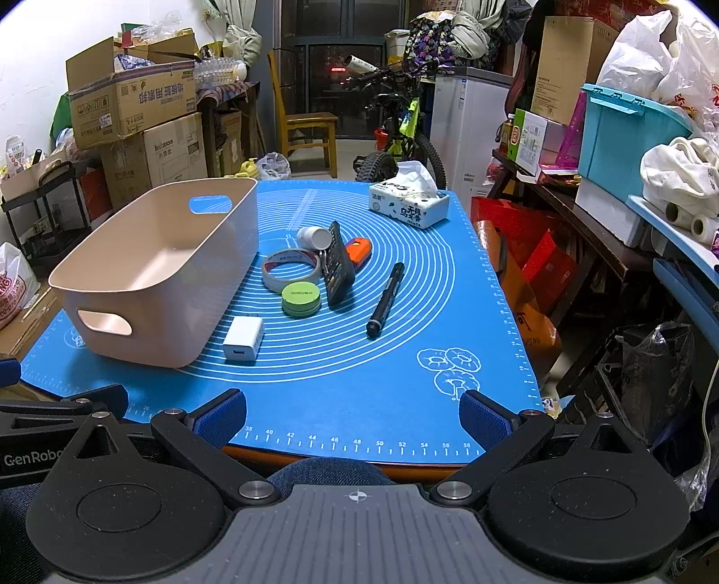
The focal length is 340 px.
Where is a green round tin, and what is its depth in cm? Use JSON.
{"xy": [301, 298], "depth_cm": 41.2}
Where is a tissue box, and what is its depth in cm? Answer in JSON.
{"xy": [409, 205], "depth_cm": 59.6}
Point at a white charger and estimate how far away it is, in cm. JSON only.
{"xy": [243, 344], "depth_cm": 34.2}
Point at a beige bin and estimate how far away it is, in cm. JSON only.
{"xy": [113, 279], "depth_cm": 40.0}
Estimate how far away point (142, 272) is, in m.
0.468
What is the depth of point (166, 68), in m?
0.827
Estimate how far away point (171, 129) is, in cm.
97.9
